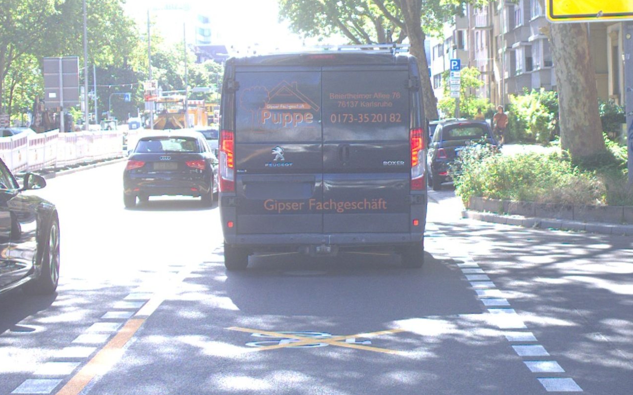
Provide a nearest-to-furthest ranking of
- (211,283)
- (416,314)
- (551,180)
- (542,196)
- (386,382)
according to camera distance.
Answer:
(386,382), (416,314), (211,283), (542,196), (551,180)

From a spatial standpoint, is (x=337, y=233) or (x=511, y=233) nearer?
(x=337, y=233)

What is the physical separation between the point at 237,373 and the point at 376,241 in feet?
18.0

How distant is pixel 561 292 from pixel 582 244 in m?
5.73

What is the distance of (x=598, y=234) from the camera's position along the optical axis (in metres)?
22.6

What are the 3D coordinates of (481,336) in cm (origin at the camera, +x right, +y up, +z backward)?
(119, -99, -1211)

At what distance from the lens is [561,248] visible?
1941 centimetres

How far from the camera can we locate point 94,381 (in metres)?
9.98

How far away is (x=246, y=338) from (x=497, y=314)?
2305mm

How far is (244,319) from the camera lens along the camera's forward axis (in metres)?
12.9

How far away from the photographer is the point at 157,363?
10.7 m

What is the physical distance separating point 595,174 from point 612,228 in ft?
14.5

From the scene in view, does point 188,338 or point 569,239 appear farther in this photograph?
point 569,239

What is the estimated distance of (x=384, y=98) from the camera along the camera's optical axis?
1578 cm

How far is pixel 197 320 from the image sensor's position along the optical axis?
12.8 meters

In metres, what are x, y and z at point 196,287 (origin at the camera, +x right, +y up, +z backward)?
(-1.09, -0.81, -15.37)

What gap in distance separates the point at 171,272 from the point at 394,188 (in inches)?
104

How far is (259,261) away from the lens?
16553 millimetres

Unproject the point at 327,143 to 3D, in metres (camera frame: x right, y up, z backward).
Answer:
(0.11, 0.51, -15.87)

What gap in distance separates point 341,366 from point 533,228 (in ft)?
44.8

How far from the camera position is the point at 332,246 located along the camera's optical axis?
1577 centimetres

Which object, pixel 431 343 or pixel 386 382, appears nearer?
pixel 386 382

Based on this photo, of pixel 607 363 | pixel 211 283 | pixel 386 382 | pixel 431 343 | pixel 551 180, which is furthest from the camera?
pixel 551 180
